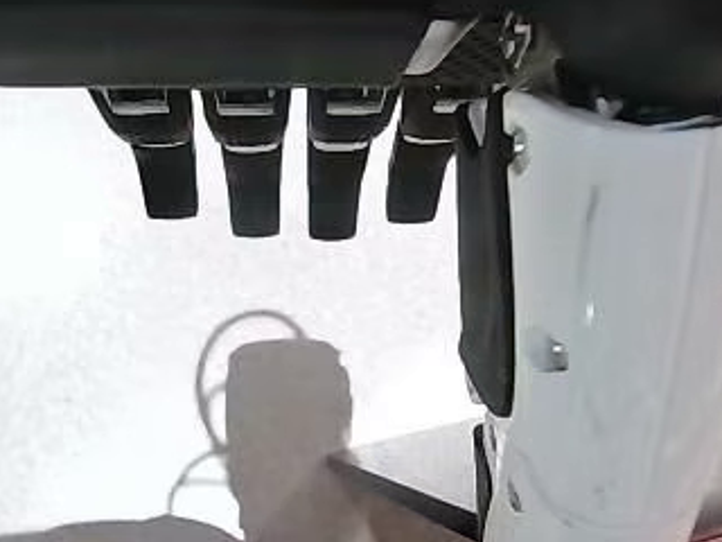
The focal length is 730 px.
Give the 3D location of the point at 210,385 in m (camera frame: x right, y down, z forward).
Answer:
(-0.110, 0.083, 0.517)

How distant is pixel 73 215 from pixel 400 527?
1.102 feet

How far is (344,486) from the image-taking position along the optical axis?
0.50 m

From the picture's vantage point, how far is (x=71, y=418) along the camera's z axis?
0.50 meters

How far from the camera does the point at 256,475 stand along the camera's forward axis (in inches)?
19.62

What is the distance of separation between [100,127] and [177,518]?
313 millimetres

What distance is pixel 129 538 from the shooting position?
0.47 meters

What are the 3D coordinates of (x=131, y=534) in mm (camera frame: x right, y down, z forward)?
(-155, 177, 476)

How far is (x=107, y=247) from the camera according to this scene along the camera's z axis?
0.55m

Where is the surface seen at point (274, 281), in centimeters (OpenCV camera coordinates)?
(-6.8, 0.8, 54.9)

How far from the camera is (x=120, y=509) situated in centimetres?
48.1

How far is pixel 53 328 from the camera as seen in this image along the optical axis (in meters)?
0.52

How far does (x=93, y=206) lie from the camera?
55.6cm

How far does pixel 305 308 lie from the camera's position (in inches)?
21.37

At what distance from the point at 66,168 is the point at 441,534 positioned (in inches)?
15.49
